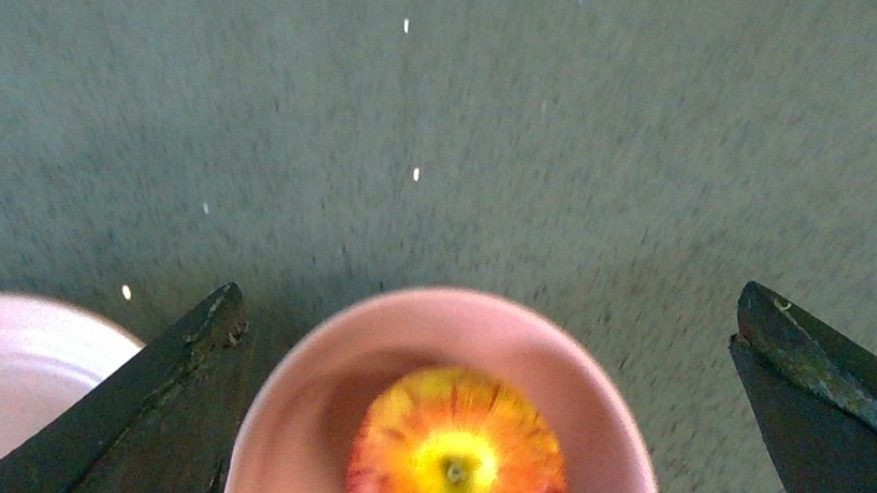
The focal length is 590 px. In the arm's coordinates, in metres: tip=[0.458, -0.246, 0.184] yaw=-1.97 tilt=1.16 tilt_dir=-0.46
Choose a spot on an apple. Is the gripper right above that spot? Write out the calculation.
Apple: pixel (456, 465)
Spot straight below the gripper: (412, 415)
Gap right in the picture ≈ 0.013 m
Gap up in the picture ≈ -0.013 m
Picture right, in the arm's axes = (cos(yaw), sin(yaw)) = (cos(-1.97), sin(-1.97)) = (-0.389, -0.921)
Picture up, in the arm's axes = (-sin(yaw), cos(yaw)) = (0.921, -0.389)
Move = gap right * picture right + gap up * picture up = 0.013 * (-0.389, -0.921) + (-0.013) * (0.921, -0.389) = (-0.017, -0.007) m
Goal = tip + move = (0.458, -0.246) + (-0.017, -0.007) = (0.441, -0.253) m
Distance to move = sqrt((-0.017)^2 + (-0.007)^2) = 0.018 m
Lined up (within 0.02 m)? 0.018 < 0.02, so yes
